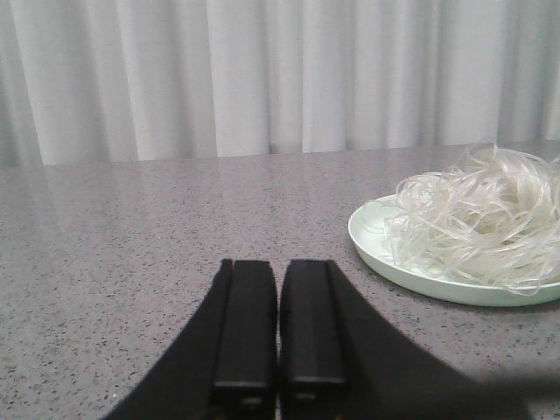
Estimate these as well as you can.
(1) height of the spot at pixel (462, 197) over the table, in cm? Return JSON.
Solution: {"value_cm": 5.7}
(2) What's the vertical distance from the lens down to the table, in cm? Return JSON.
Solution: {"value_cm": 17.1}
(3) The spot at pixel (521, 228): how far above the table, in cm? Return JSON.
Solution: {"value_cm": 4.6}
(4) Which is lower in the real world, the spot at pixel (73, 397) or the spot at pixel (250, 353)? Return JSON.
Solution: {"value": "spot at pixel (73, 397)"}
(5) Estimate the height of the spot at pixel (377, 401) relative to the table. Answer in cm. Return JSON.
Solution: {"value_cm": 12.2}
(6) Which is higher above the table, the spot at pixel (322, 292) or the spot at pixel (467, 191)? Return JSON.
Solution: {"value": "spot at pixel (322, 292)"}
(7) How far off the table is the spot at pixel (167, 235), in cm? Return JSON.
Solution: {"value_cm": 0.0}
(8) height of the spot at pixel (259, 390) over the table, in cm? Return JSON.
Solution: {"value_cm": 11.8}
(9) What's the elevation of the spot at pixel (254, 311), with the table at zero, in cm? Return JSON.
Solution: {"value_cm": 11.9}
